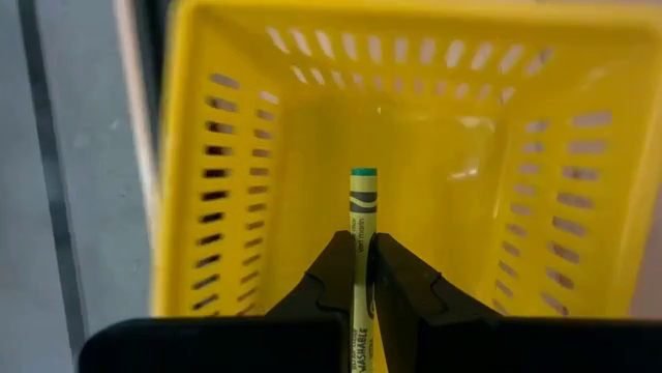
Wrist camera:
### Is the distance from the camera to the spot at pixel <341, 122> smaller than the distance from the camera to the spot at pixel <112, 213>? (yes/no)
Yes

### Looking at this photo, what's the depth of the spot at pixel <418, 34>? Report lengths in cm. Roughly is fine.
The spot at pixel <418, 34> sits about 8cm away.

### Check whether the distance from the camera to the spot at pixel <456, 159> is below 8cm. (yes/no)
No

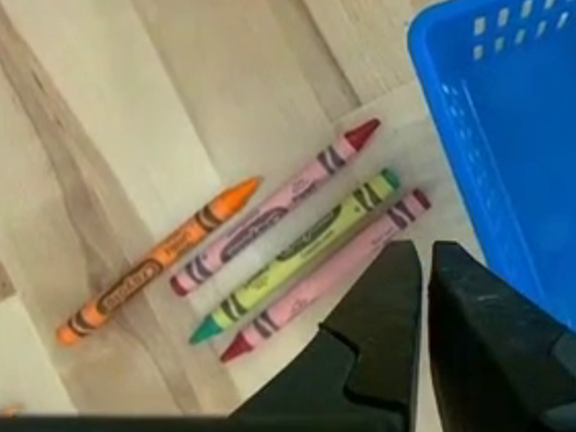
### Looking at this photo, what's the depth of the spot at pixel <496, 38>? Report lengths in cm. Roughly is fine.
The spot at pixel <496, 38> sits about 20cm away.

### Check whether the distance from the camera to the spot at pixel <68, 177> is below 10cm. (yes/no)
No

